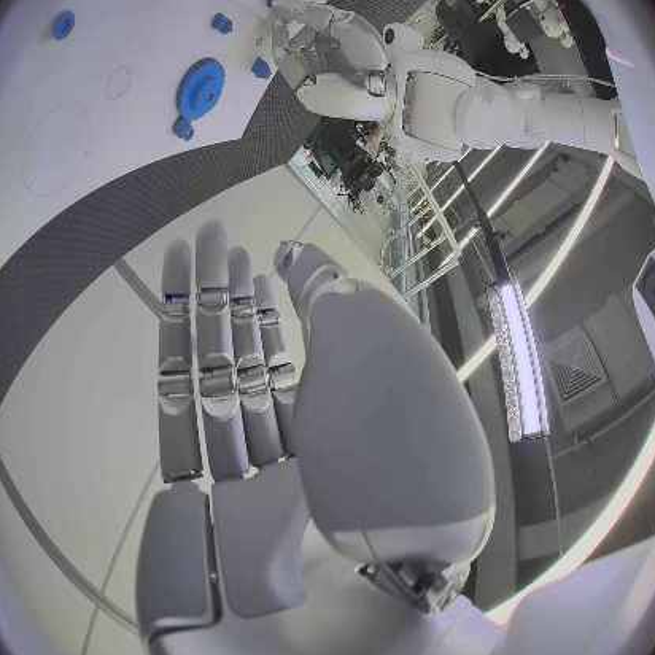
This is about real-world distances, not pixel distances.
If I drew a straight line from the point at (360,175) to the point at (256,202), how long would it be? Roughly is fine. The segment joining the point at (360,175) and the point at (256,202) has a length of 105 cm.
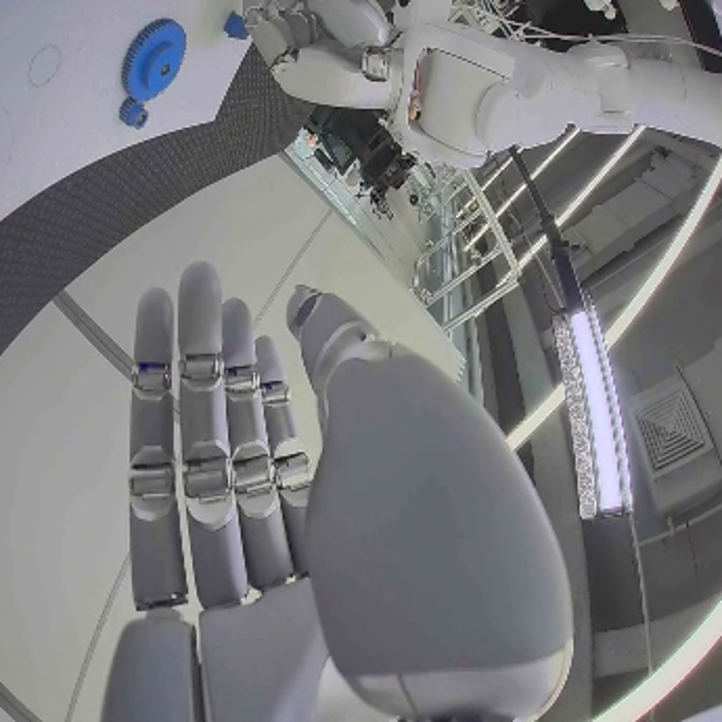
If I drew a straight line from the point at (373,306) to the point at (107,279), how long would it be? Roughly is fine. The segment joining the point at (373,306) and the point at (107,279) has a length of 119 cm.
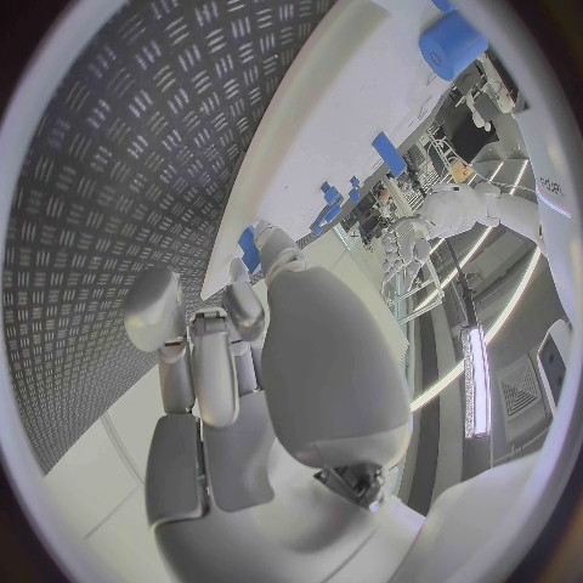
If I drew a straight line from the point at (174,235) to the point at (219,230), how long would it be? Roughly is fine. The segment joining the point at (174,235) and the point at (219,230) has a length of 4 cm.
